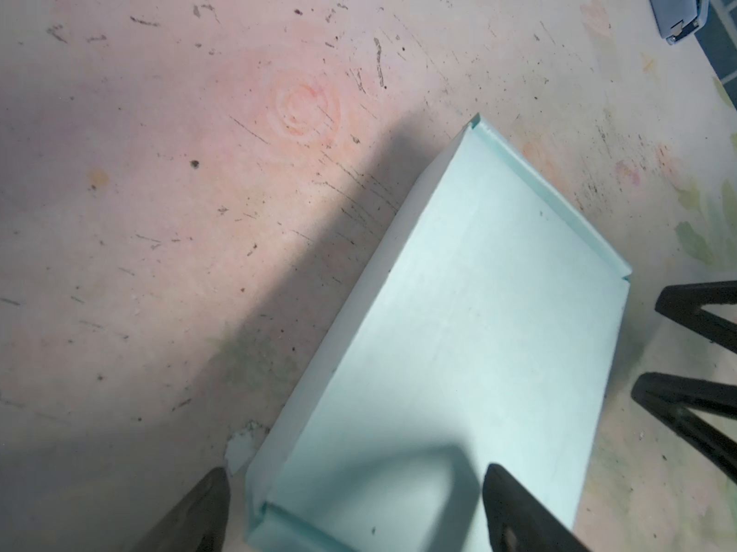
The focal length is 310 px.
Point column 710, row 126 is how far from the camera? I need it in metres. 0.323 metres.
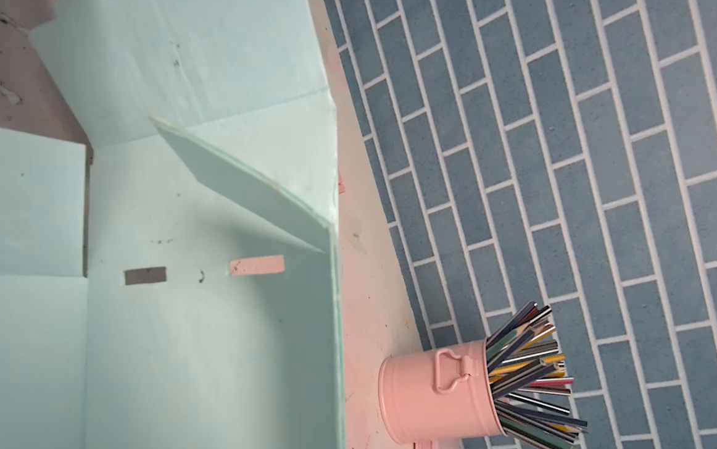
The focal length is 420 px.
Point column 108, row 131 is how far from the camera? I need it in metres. 0.151 metres.
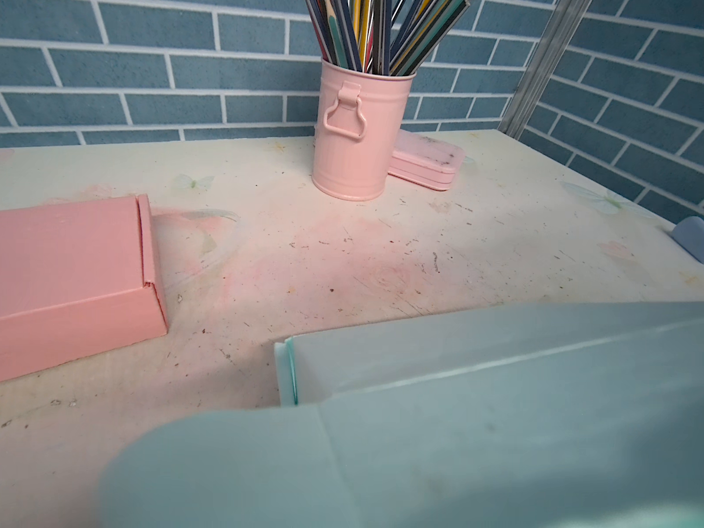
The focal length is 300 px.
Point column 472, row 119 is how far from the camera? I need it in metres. 0.666 metres.
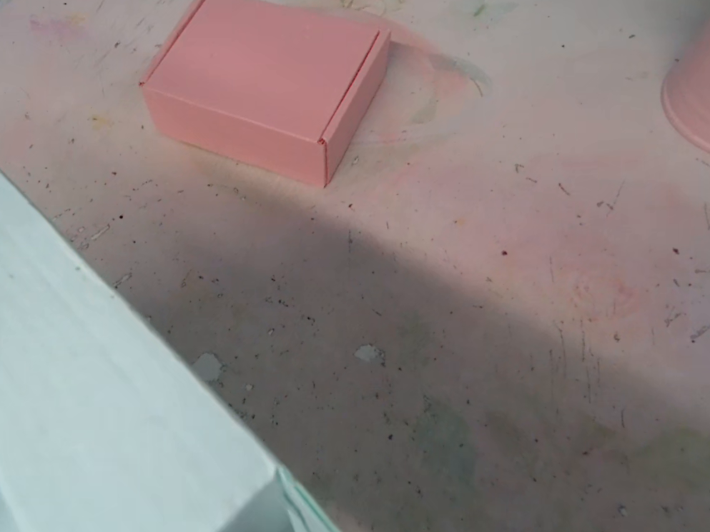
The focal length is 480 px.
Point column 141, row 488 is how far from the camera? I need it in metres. 0.076 metres.
